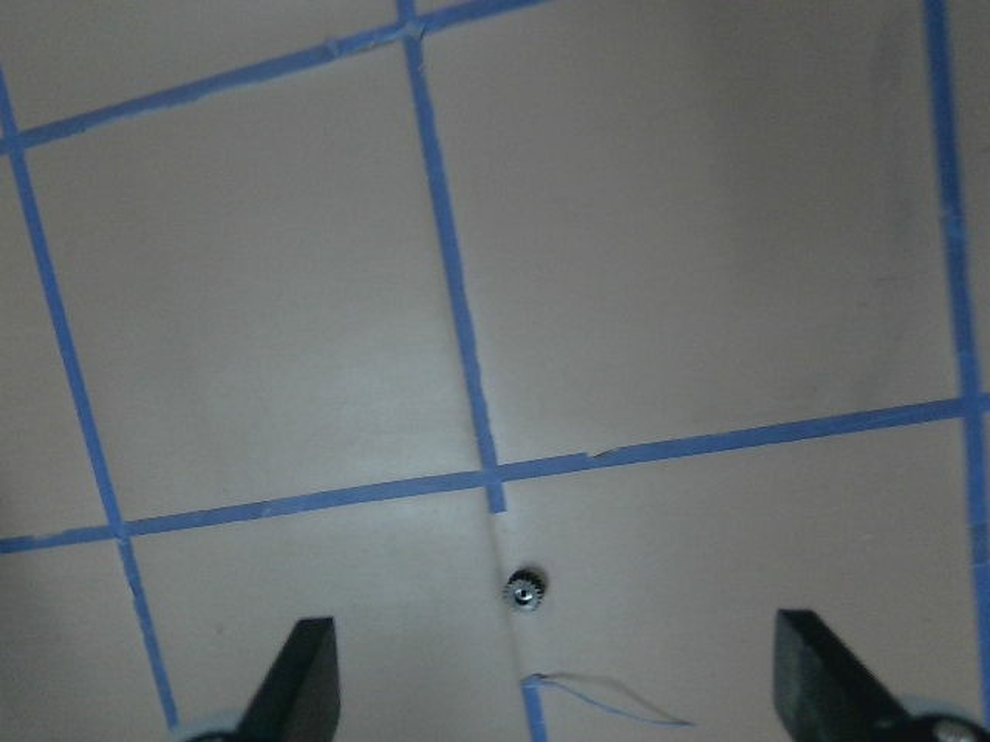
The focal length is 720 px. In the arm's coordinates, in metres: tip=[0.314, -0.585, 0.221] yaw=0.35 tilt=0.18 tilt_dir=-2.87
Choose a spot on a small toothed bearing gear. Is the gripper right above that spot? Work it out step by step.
Small toothed bearing gear: at (523, 591)
Where the gripper would land: (597, 434)
Offset right in the picture ≈ -0.041 m
Offset up in the picture ≈ -0.090 m
Picture right, in the arm's axes = (cos(yaw), sin(yaw)) = (cos(0.35), sin(0.35)) = (0.939, 0.343)
Picture up, in the arm's axes = (-sin(yaw), cos(yaw)) = (-0.343, 0.939)
Move = offset right × picture right + offset up × picture up = -0.041 × (0.939, 0.343) + (-0.090) × (-0.343, 0.939) = (-0.008, -0.099) m
Target = tip + move = (0.314, -0.585) + (-0.008, -0.099) = (0.306, -0.684) m
Length of the move = √((-0.008)² + (-0.099)²) = 0.099 m
Lined up (within 0.02 m)? 0.099 ≥ 0.02, so no
